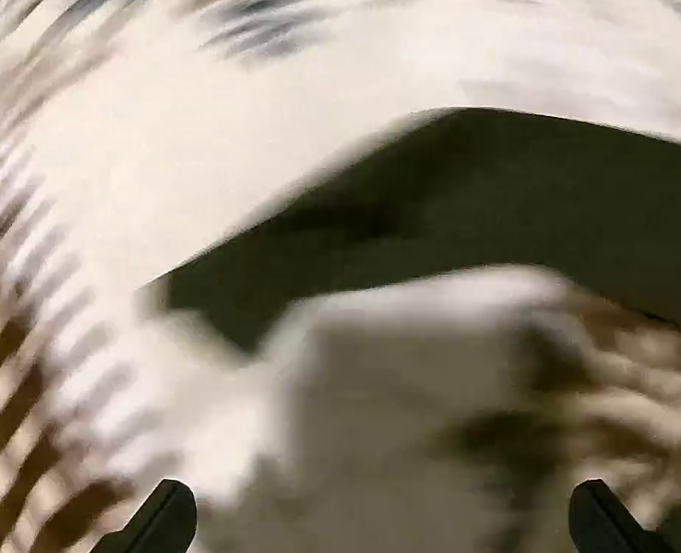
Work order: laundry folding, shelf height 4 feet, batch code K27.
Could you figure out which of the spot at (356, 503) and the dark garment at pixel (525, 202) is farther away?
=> The dark garment at pixel (525, 202).
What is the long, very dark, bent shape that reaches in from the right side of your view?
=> It looks like a piece of dark fabric, possibly part of a garment, though the blur makes it hard to be sure.
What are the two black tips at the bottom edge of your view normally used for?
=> They are gripper fingertips, used for grasping and holding objects.
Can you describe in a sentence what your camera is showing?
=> A blurry close view shows a long, dark piece of what looks like fabric lying across a pale surface with brown and bluish patterned areas, with two dark gripper tips at the bottom edge.
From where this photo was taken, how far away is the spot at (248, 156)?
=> 18.5 cm.
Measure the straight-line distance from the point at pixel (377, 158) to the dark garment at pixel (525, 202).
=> 6.5 cm.
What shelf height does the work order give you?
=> The work order gives a shelf height of 4 feet.
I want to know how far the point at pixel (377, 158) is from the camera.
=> 18.7 cm.
